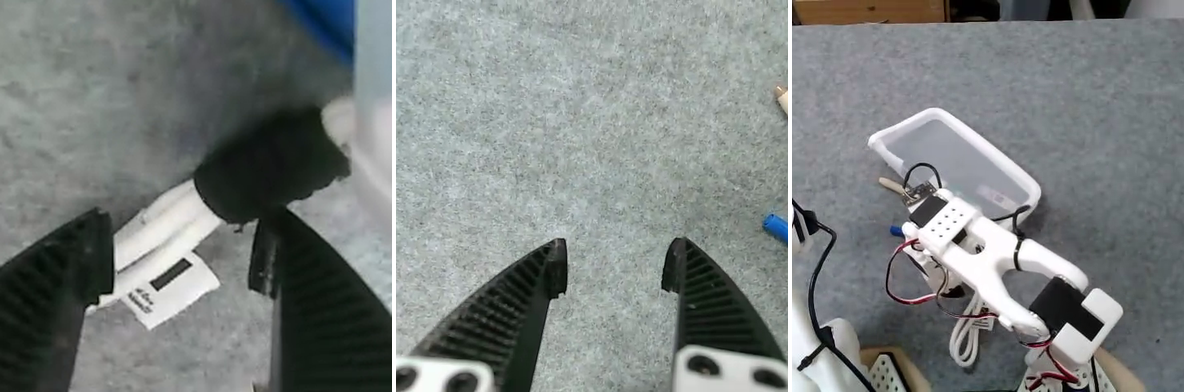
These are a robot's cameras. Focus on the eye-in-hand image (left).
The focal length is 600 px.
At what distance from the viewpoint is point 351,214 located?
0.154 m

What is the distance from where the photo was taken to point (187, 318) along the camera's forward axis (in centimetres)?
18.3

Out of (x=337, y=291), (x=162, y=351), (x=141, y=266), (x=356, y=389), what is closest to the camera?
(x=356, y=389)

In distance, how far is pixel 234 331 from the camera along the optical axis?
19.1 cm

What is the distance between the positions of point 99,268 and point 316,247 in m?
0.044

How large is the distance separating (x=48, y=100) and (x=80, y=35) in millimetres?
17

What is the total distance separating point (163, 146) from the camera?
13.0 cm

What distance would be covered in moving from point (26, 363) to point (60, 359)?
0.41 inches

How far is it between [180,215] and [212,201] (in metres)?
0.010

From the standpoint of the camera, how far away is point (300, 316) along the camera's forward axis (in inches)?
3.98

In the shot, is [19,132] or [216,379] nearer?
[19,132]

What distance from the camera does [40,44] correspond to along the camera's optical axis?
108 millimetres

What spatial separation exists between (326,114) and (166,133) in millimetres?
33

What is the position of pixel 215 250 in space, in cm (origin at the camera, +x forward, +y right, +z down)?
(15.9, 0.5, 1.4)

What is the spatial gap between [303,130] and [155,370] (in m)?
0.114

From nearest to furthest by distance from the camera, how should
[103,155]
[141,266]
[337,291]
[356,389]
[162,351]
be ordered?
[356,389] → [337,291] → [103,155] → [141,266] → [162,351]

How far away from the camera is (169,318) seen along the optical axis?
0.182 meters

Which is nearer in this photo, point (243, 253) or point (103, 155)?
point (103, 155)

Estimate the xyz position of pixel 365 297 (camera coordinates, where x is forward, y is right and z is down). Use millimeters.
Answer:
(105, 28, 17)

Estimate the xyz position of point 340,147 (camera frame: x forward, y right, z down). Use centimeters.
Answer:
(12.2, 2.8, -1.0)

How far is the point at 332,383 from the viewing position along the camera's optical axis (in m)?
0.087

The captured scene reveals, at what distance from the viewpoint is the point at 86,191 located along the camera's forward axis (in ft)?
0.454

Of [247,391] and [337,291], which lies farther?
[247,391]
